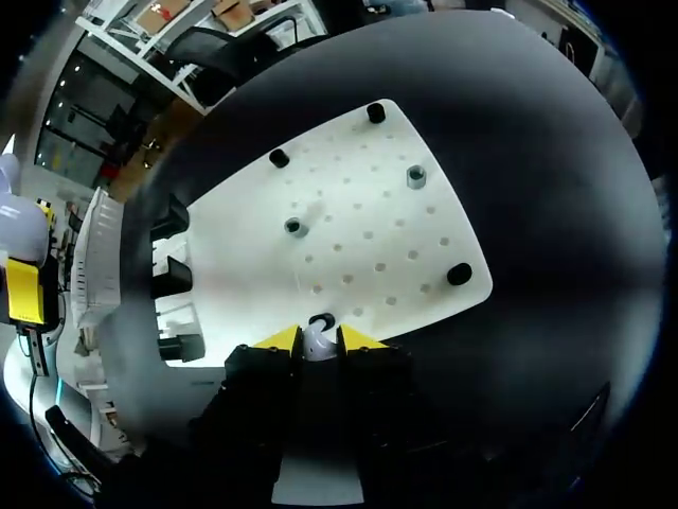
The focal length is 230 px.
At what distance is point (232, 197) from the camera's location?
0.580 ft

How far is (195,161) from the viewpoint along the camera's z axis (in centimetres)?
23.0

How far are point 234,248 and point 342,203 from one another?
8.9 centimetres

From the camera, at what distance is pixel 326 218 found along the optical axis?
0.463 ft

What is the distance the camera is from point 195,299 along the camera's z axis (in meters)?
0.171

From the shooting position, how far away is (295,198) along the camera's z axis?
153 mm

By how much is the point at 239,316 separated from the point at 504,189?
20.5 centimetres

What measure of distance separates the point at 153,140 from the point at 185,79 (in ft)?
4.113

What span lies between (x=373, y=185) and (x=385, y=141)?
0.035 m

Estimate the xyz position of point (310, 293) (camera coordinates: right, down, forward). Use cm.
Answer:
(-1.0, 2.8, 13.5)

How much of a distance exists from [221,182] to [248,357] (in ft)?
0.538

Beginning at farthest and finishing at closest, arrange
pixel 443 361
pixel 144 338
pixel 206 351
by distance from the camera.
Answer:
pixel 144 338 > pixel 206 351 > pixel 443 361

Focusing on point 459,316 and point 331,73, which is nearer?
point 459,316

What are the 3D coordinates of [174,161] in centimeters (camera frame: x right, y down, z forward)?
(-22.4, -12.6, 25.8)

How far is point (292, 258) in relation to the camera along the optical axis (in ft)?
0.473

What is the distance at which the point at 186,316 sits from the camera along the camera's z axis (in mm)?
172

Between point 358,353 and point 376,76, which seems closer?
point 358,353

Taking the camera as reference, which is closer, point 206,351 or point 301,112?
point 206,351

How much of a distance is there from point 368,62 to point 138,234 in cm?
39.2

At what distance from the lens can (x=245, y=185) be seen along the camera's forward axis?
0.174 meters

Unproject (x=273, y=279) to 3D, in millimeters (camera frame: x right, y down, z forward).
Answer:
(-35, 21, 146)

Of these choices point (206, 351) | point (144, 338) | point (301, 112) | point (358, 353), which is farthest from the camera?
point (144, 338)

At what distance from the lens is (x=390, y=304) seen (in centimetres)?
11.8
